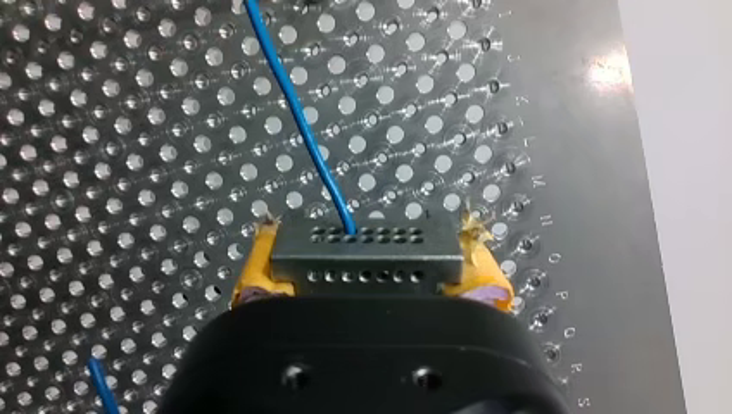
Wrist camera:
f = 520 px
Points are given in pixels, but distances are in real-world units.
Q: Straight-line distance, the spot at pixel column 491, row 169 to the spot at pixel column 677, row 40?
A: 10.7 cm
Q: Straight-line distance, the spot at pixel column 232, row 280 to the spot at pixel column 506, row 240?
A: 15.0 cm
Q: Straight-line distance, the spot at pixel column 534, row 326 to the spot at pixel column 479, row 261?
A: 16.5 cm
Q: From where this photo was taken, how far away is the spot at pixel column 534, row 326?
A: 26.9 cm
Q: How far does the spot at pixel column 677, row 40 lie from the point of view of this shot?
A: 24.9 cm
